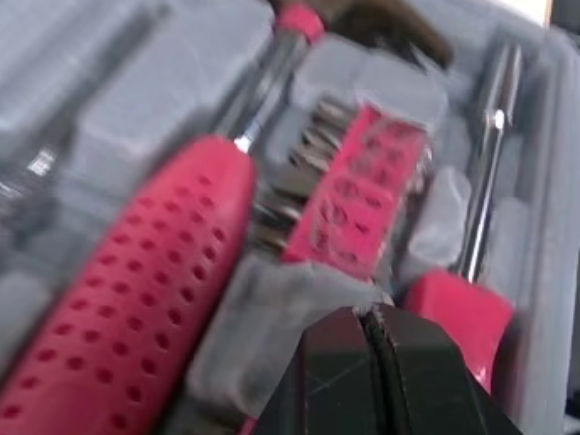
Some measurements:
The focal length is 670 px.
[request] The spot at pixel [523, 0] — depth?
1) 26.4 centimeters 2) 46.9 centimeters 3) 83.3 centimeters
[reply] 1
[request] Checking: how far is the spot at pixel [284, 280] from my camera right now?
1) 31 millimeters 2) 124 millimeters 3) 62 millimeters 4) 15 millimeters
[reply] 2
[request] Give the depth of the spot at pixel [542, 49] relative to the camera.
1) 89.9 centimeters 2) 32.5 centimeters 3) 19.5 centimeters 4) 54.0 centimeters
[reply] 3
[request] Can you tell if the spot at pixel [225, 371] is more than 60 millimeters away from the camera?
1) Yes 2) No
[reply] 1
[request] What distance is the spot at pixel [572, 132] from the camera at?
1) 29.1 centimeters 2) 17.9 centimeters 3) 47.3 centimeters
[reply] 2
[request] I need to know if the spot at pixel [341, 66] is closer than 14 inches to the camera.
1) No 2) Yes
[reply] 2
